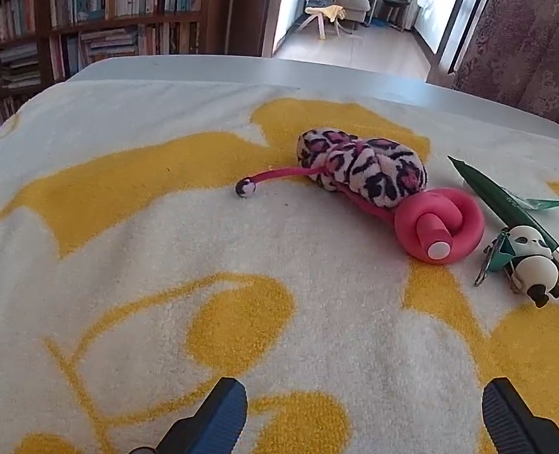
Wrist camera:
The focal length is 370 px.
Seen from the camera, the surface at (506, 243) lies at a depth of 7 inches.
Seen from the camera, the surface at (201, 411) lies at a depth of 4 inches.
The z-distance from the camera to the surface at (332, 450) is 5 inches.
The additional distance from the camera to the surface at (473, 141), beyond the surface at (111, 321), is 7 inches.
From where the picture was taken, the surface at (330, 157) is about 9 inches away.
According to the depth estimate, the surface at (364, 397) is 5 inches from the camera.
